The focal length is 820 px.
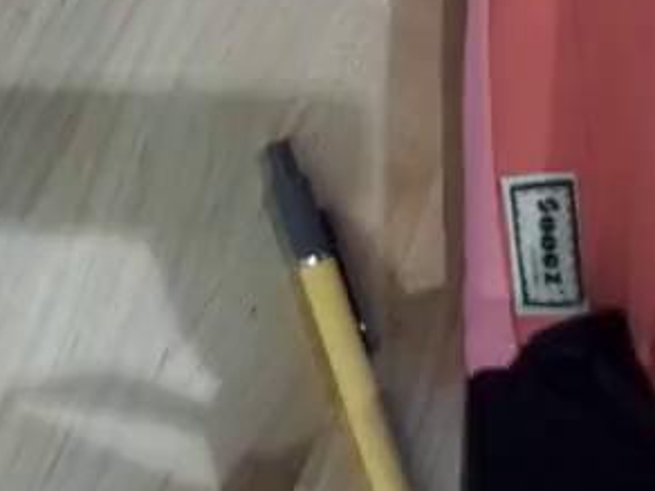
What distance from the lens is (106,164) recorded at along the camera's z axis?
220 millimetres

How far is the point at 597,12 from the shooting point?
179 mm

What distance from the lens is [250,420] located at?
0.229 m

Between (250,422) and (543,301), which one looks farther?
(250,422)

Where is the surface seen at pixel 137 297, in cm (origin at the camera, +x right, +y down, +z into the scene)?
(-4.8, 1.4, 22.2)

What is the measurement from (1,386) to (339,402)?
86 mm

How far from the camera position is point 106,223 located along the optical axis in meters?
0.220

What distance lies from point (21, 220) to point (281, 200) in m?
0.064

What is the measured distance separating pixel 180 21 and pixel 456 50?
3.07 inches

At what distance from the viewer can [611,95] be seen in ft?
0.581

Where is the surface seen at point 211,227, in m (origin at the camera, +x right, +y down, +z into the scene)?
(-0.030, -0.005, 0.226)

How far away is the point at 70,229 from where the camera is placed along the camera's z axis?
21.8 centimetres

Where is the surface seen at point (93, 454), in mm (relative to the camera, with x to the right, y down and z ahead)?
(-59, 54, 219)

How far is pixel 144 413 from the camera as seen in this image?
0.222m

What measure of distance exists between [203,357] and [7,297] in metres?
0.049

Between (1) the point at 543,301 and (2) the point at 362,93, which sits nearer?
(1) the point at 543,301

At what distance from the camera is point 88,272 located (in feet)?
0.719

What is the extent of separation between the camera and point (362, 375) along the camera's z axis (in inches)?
8.96

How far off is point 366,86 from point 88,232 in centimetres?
8.5

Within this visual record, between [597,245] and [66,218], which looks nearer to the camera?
[597,245]

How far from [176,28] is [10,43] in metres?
0.039
